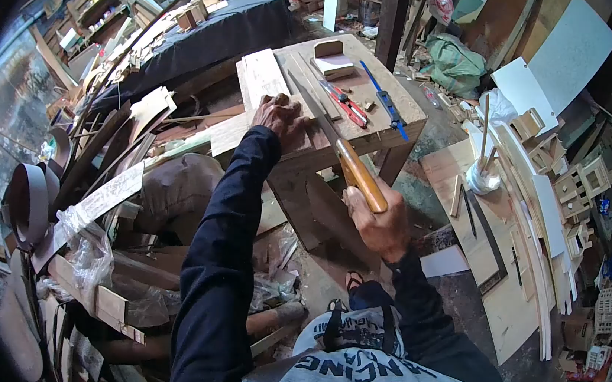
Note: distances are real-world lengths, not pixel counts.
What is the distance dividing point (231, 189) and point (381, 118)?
0.345m

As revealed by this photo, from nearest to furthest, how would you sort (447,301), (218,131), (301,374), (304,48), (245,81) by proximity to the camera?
1. (301,374)
2. (218,131)
3. (245,81)
4. (304,48)
5. (447,301)

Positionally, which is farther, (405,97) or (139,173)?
(139,173)

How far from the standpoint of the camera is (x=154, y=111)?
848 mm

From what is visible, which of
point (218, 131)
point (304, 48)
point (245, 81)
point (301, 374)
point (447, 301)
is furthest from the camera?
point (447, 301)

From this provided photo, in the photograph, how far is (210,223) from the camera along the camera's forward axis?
29.9 cm

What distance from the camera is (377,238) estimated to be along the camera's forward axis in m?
0.271

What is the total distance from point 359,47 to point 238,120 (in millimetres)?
441

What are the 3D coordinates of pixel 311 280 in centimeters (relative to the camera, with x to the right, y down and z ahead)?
(2.7, 52.6, 127.6)

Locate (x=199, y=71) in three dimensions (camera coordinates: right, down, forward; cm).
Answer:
(-95.1, -104.6, 165.0)

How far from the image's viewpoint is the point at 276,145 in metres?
0.400

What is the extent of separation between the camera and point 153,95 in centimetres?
95.9

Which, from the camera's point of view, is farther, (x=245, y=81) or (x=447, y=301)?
(x=447, y=301)

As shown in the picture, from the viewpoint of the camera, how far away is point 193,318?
20.9cm

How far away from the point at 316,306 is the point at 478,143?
1149 mm

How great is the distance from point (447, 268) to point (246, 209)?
864 millimetres

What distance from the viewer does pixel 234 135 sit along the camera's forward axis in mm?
454

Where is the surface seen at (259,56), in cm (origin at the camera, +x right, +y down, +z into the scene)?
(-14.2, -39.9, 58.6)

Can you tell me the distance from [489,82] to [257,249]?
2.590 meters

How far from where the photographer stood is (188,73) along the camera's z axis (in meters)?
1.584

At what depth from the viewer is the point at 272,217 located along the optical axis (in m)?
1.401

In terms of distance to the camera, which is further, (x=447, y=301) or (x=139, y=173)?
(x=447, y=301)

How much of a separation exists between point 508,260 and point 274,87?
74.4 centimetres
